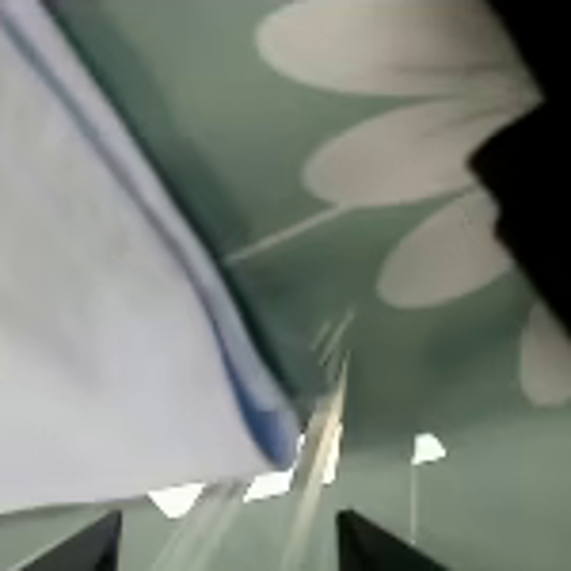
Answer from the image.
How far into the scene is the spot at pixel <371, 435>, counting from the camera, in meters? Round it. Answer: 0.19 m
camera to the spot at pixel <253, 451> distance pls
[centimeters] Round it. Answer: 21 cm
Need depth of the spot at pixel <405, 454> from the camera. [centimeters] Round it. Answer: 19 cm
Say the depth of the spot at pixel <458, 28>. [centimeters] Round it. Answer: 14 cm
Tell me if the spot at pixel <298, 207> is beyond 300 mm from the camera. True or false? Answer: False
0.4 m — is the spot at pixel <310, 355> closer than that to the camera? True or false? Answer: True
